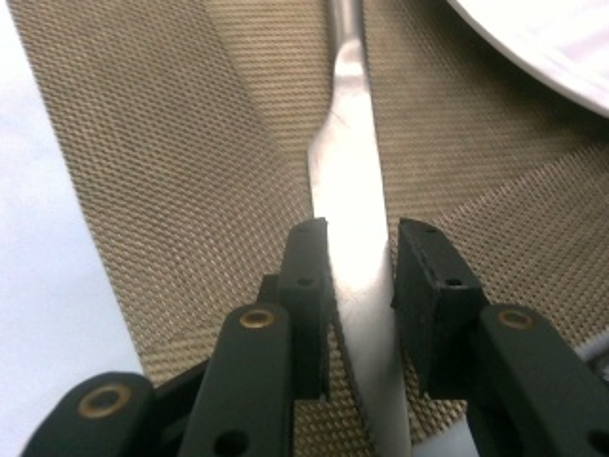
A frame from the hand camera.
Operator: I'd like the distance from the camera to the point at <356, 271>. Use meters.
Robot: Close to 0.094 meters.
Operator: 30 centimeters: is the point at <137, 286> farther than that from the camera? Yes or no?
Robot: no
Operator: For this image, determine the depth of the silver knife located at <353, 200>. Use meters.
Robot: The depth is 0.099 meters.
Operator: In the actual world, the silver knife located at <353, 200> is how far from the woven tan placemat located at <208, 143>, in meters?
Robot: About 0.049 meters.
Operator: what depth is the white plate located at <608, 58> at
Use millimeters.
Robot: The camera is 133 millimeters from the white plate located at <608, 58>.
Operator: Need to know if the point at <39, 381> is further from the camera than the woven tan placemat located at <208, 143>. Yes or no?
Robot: no
